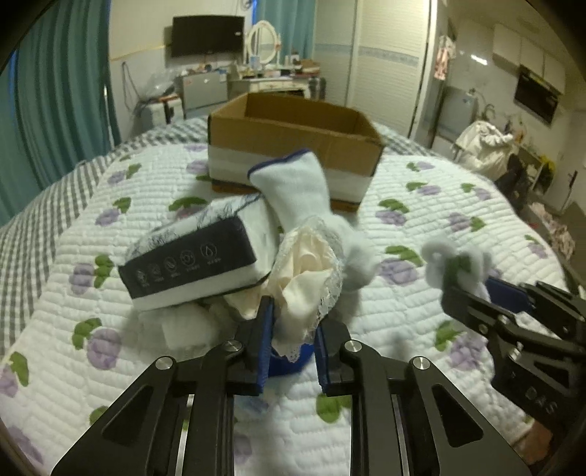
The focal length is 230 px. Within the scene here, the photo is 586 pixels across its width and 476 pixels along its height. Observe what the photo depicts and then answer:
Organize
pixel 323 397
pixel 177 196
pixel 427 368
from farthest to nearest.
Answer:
pixel 177 196 → pixel 323 397 → pixel 427 368

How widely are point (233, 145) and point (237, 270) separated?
0.614ft

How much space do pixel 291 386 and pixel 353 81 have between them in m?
2.721

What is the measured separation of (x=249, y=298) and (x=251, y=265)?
0.067ft

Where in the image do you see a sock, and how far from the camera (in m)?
(304, 198), 0.158 m

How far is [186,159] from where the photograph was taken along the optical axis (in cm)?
34.3

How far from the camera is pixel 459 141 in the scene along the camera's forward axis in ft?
3.876

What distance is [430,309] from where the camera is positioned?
0.193m

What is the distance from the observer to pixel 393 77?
1.604 meters

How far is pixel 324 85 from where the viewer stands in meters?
2.065

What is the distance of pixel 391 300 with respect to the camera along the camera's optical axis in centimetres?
20.0

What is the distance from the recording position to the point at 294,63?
1.876 metres

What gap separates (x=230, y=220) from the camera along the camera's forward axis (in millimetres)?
114

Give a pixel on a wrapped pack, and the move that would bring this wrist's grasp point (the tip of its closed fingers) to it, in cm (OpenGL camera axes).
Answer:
[198,264], offset (-5.1, 2.5, 1.2)

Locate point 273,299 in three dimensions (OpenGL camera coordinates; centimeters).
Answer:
(-0.9, -2.6, -10.9)

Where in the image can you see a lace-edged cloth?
(311, 275)

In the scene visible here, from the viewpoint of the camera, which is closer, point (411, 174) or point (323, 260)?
point (323, 260)

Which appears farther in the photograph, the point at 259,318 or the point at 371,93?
the point at 371,93

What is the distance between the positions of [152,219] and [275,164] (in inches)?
7.61

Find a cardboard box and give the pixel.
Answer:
[293,147]

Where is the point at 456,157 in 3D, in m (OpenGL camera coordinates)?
(1.243, 0.672, -1.264)

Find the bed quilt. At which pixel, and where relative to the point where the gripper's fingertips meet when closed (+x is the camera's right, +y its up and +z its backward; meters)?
(421,205), offset (0.209, 0.100, -0.182)
